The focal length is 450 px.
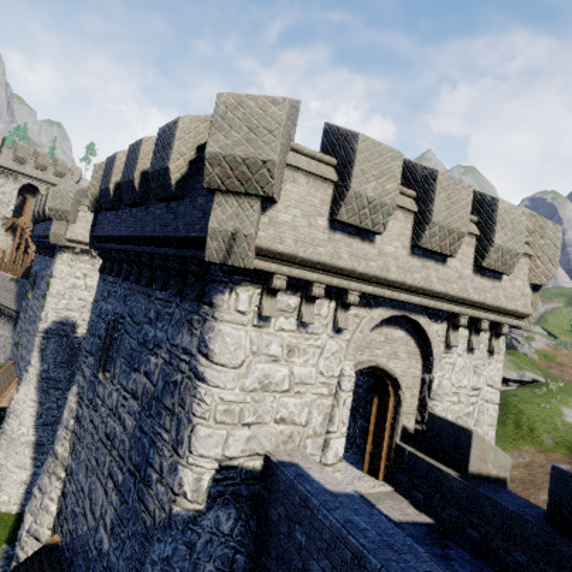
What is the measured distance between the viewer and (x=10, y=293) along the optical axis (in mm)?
38601

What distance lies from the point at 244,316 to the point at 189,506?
353 centimetres

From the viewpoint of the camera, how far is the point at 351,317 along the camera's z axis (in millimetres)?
10599

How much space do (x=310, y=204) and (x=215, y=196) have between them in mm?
1959

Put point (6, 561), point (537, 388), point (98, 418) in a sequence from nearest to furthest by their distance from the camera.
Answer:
point (98, 418), point (6, 561), point (537, 388)

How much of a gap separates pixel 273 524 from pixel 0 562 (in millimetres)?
18427

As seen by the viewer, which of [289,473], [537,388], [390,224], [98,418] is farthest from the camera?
[537,388]

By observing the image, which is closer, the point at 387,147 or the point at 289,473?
the point at 289,473

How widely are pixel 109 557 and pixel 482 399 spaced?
1039 cm

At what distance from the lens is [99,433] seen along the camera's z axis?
1297 cm

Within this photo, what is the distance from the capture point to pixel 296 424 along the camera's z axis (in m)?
9.93

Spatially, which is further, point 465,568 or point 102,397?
point 102,397

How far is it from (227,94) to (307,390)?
6244 millimetres

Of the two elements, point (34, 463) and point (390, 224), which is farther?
point (34, 463)

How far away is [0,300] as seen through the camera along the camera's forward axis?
39.8 meters

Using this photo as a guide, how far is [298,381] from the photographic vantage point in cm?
984

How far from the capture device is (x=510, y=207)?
12.2 metres

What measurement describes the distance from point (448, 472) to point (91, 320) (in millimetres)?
11995

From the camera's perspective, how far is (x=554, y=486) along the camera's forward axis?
896 centimetres

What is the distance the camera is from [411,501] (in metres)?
11.4

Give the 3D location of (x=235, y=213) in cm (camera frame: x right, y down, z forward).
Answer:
(-93, -136, 812)

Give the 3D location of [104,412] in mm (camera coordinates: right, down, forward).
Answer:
(-5184, 3513, 13007)

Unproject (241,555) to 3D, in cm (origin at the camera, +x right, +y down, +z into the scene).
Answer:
(-86, 482, 893)
